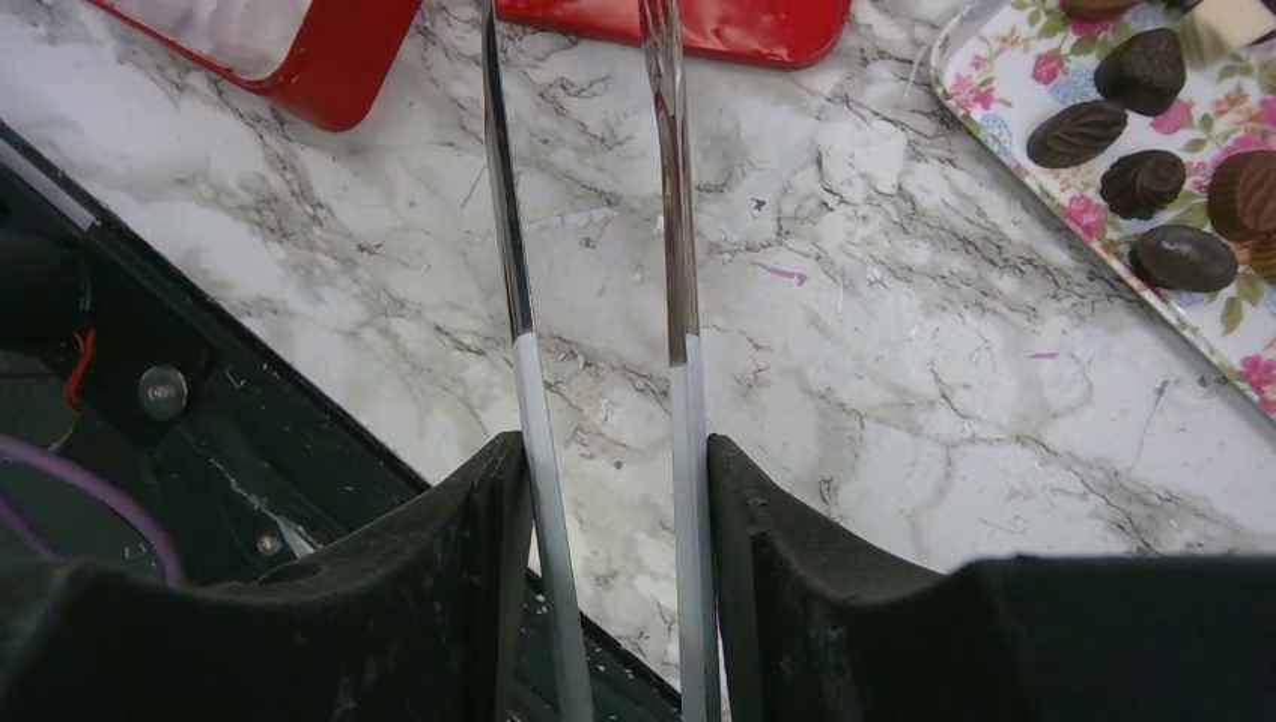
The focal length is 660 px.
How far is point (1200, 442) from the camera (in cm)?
28.0
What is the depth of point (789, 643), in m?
0.062
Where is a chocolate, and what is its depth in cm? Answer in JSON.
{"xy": [1141, 75], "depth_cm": 26.3}
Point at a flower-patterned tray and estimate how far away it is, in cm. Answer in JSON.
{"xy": [1016, 56], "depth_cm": 28.5}
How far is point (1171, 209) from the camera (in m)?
0.276
